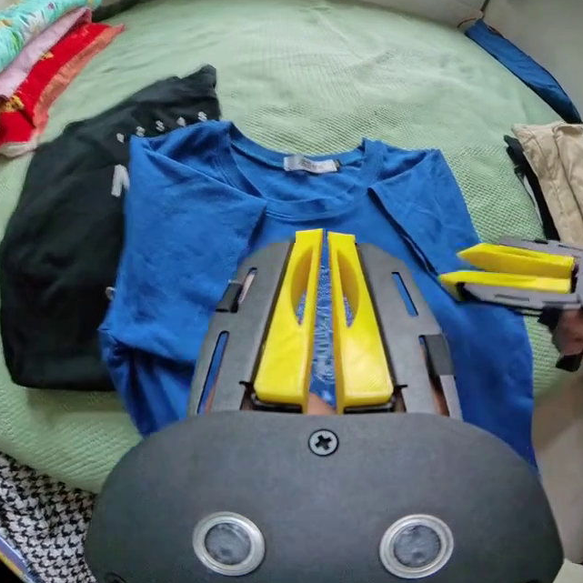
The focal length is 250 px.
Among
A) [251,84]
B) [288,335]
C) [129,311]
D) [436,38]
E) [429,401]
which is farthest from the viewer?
[436,38]

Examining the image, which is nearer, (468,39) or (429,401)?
(429,401)

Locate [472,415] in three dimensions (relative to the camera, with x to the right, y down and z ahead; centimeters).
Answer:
(18.5, 14.2, 21.6)

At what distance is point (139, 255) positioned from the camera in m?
0.214

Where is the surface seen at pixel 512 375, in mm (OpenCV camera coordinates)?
(253, 112, 224)

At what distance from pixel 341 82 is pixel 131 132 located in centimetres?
37.7

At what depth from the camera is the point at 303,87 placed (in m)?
0.352

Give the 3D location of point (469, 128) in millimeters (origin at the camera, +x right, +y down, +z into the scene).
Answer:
(349, -314, 355)

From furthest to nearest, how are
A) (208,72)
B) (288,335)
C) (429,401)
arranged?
(208,72) > (288,335) > (429,401)

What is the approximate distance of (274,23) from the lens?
481 mm

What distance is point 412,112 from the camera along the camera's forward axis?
355 mm

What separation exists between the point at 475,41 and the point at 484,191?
1.309m

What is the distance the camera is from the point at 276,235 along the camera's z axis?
0.269 metres

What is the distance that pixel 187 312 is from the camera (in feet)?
0.734

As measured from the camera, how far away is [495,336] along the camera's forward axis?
9.21 inches

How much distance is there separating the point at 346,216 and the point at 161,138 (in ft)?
0.780

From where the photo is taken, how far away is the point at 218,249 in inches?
9.53

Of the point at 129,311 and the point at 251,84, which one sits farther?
the point at 251,84

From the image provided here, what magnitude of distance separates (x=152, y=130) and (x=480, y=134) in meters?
0.575

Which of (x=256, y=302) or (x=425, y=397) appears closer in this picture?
(x=425, y=397)

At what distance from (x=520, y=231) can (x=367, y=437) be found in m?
0.429

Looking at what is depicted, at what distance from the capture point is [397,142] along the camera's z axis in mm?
328

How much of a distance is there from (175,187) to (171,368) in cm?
17.2
